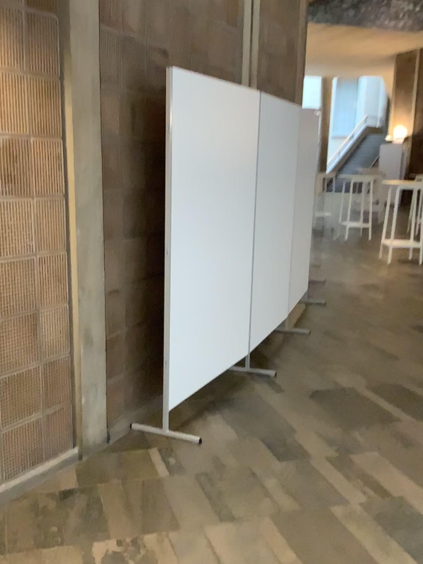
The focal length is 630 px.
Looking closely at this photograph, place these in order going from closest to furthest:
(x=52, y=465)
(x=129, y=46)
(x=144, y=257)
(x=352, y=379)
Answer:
(x=52, y=465) < (x=129, y=46) < (x=144, y=257) < (x=352, y=379)

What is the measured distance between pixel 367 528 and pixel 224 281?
189 cm

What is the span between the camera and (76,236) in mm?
2981

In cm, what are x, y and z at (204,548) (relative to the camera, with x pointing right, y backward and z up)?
(-3, -247, -106)

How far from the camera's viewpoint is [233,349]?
4.44 metres

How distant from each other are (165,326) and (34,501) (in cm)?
113

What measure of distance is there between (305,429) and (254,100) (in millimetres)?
2188

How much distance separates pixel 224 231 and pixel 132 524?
1.98m

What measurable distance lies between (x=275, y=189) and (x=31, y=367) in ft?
8.27

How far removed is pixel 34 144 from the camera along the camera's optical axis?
2.74 metres

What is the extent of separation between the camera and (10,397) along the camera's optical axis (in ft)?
9.12

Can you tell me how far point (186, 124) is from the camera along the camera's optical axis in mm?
3278

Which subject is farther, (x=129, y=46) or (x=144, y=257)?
(x=144, y=257)

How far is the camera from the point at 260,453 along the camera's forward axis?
3.32 m

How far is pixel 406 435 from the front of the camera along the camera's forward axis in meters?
3.56

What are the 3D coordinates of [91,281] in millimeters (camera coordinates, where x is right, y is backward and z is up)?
(-587, -3095, 2)

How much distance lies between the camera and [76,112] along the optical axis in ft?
9.50

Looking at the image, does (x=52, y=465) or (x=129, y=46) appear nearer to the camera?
(x=52, y=465)

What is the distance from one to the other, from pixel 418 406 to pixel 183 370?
1544mm

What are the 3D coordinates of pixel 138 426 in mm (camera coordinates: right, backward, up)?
(-414, -3577, -826)

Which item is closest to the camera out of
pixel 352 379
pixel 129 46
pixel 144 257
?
pixel 129 46

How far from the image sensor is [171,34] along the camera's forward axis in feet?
11.8

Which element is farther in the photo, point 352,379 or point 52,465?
point 352,379
